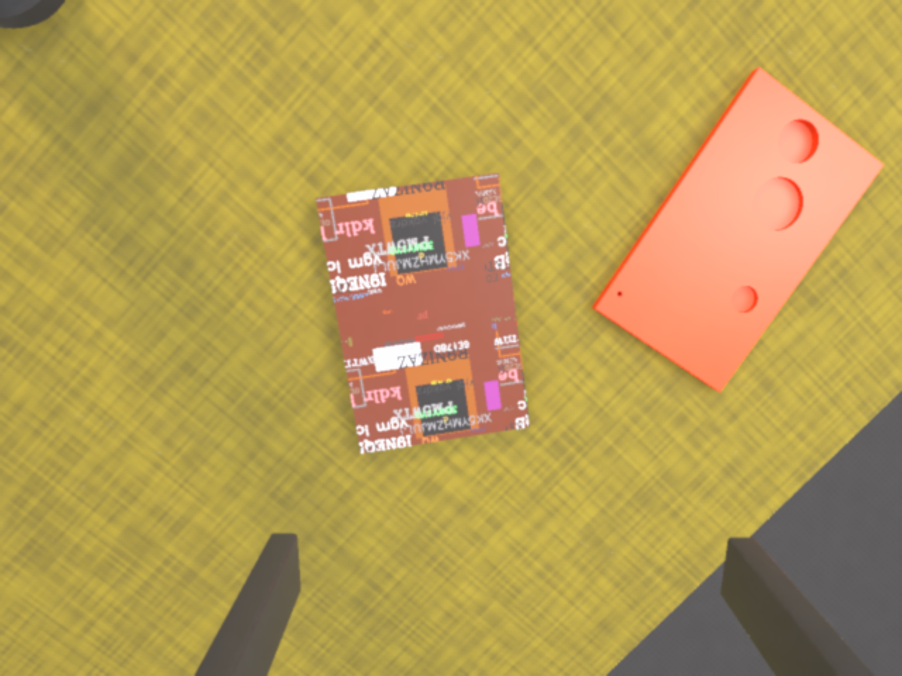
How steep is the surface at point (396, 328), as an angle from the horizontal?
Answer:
0 deg
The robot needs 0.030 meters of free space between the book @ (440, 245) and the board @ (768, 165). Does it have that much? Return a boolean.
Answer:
True
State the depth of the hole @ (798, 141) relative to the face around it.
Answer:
0.007 meters
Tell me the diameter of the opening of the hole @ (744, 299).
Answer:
0.021 meters
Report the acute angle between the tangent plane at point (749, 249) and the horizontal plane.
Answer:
0 deg
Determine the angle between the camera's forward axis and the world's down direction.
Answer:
10 deg
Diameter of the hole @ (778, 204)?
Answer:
0.039 meters
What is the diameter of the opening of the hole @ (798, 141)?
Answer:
0.031 meters
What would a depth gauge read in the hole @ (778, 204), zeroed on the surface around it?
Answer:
0.005 meters
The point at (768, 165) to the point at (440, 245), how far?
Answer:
0.247 meters
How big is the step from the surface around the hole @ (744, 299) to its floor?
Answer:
0.005 meters
